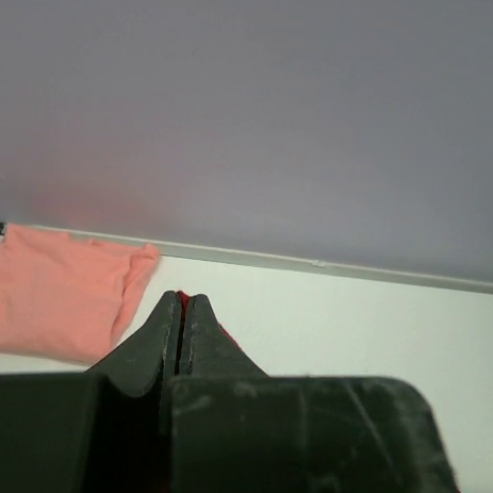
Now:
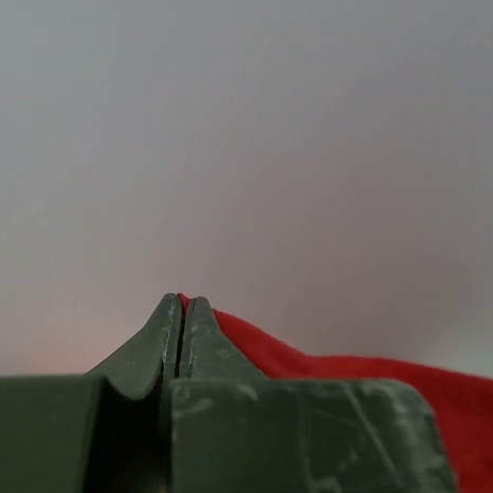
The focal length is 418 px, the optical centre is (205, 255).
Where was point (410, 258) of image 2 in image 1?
[438, 87]
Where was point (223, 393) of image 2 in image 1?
on the gripper
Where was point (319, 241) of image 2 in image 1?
[351, 58]
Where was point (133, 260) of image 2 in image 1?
[162, 70]
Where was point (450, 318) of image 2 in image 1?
[464, 165]
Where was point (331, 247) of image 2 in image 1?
[362, 67]
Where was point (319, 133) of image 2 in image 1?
out of view
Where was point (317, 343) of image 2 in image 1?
[331, 185]
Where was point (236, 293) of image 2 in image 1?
[260, 118]
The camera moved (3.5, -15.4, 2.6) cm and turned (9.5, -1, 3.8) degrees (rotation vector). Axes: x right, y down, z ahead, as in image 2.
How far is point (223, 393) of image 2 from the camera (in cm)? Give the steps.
Same point in image 1: it moves with the camera, so can't triangulate
Estimated depth ~ 3.4 cm
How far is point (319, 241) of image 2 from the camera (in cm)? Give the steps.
Same point in image 1: (351, 58)
Lens distortion: small
Without the rotation = (351, 58) rotated by (-9.5, 1, -3.8) degrees = (339, 128)
Shift in y = 128 - 241 = -113 px
Pixels from centre = 128 - 255 = -127 px
Depth = (focal length * move down - pixels from centre * move ahead) / shift = (418 * (-15.4) - (-127) * 2.6) / (-113) = (-6437.2 - (-330.2)) / (-113) = -6107 / (-113) = 54.0 cm
